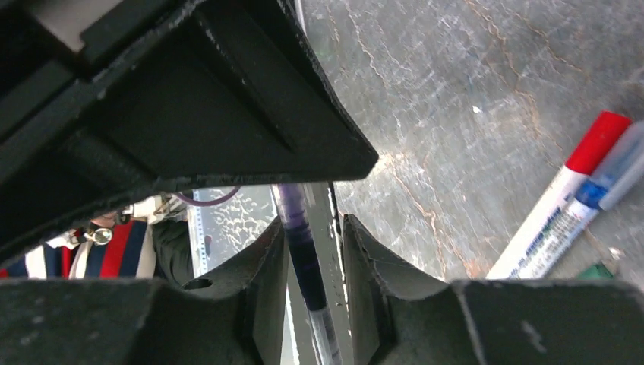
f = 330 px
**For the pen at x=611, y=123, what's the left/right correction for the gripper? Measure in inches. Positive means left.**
-5.4

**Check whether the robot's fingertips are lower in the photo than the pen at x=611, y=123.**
yes

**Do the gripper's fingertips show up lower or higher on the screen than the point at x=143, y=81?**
lower

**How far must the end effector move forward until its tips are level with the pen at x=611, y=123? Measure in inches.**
1.4

